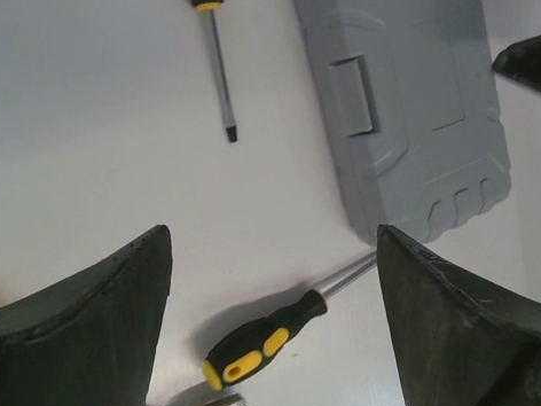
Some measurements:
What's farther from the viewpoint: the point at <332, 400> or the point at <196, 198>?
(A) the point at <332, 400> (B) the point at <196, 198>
(A)
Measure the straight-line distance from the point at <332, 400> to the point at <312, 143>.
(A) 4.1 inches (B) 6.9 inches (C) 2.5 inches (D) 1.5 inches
(B)
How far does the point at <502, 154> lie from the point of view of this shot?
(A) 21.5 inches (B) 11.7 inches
(B)
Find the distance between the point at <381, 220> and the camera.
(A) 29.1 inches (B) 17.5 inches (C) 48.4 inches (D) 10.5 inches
(D)
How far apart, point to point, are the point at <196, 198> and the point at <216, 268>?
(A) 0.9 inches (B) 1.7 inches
(B)
